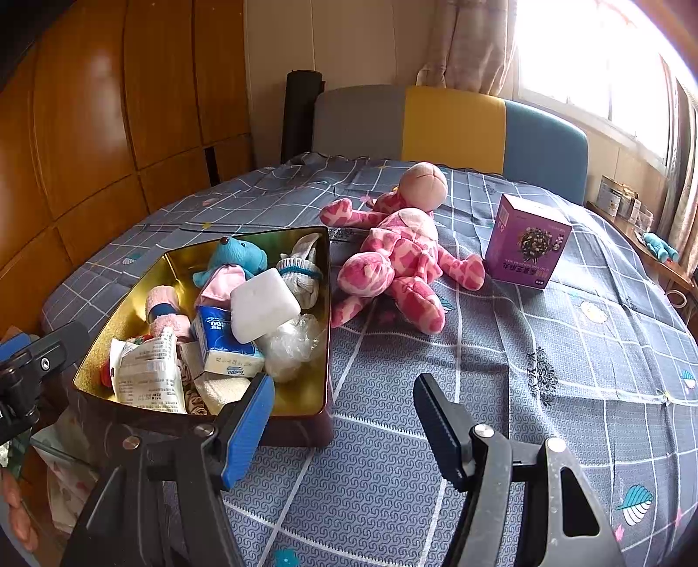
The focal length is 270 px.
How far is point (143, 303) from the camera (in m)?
0.307
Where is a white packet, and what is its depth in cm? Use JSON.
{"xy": [146, 377], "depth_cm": 17.7}
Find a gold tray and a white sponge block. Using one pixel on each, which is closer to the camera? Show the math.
Gold tray: at (301, 418), depth ≈ 14.9 cm
White sponge block: at (262, 304), depth ≈ 21.5 cm
Comparison: 14.9 < 21.5
Closer: gold tray
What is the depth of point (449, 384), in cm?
22.5
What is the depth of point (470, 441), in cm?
6.9
